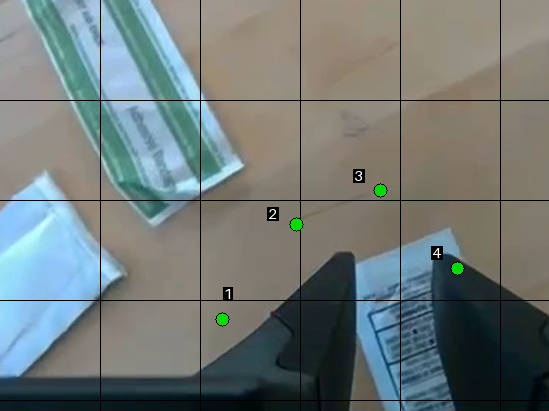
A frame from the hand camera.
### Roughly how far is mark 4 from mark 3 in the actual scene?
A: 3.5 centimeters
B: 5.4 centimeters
A

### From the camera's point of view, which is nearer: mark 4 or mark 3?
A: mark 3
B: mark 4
B

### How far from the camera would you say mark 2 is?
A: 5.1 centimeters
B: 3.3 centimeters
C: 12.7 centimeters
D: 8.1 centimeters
C

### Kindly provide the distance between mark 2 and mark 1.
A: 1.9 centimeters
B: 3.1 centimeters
B

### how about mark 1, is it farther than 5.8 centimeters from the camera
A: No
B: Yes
B

